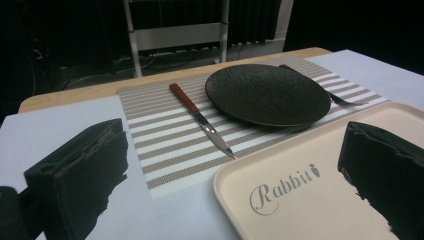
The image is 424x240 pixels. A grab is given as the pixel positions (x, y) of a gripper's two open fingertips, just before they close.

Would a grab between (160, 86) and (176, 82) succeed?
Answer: No

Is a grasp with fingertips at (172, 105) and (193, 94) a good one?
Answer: Yes

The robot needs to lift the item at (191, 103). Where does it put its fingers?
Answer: [[175, 104], [194, 99]]

